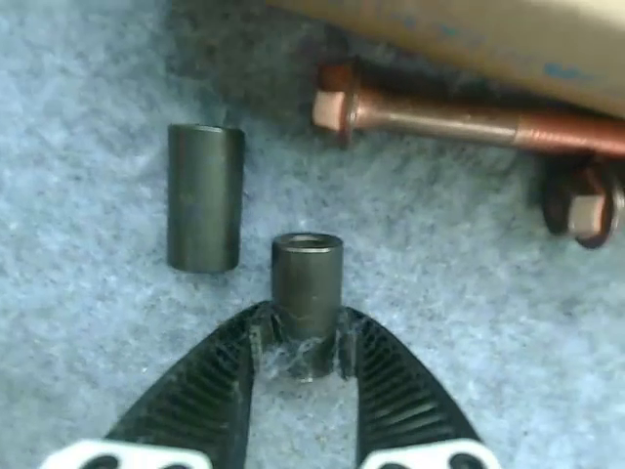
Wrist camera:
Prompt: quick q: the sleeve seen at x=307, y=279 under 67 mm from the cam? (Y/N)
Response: N

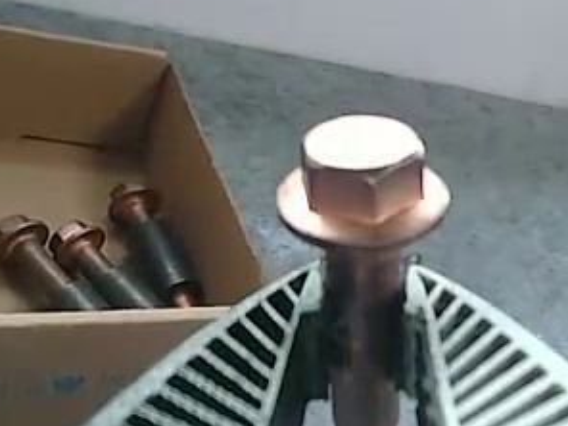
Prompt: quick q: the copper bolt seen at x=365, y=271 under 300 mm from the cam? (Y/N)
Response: Y

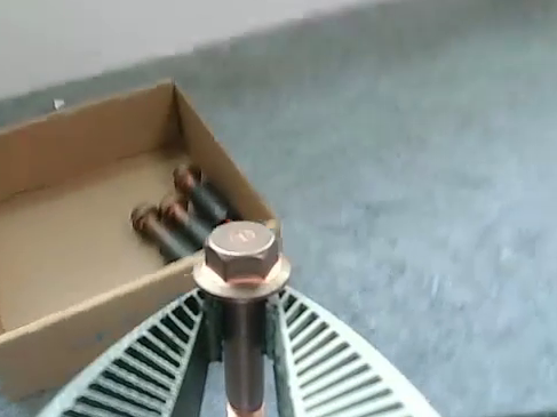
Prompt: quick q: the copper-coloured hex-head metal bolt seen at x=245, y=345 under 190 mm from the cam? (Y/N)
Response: Y

